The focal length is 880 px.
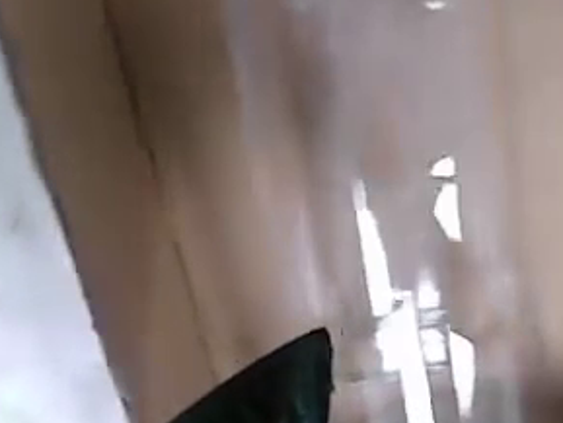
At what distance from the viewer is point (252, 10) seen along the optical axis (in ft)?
0.520

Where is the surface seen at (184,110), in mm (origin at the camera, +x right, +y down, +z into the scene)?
(-17, -18, 164)

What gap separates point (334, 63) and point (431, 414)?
76mm

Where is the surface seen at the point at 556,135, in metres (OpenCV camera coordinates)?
(0.053, -0.015, 0.166)

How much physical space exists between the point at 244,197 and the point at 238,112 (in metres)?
0.016

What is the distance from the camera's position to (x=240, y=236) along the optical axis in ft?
0.561

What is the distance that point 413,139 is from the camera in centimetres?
16.5

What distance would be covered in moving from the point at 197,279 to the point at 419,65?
0.059m

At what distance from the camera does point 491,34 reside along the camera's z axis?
16.0cm

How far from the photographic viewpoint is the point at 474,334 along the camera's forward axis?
0.177m

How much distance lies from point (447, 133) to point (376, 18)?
0.081ft

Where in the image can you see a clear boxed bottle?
(376, 193)

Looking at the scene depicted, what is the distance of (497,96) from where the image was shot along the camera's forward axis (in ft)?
0.536

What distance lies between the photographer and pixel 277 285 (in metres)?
0.174

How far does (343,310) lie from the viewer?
0.175 meters
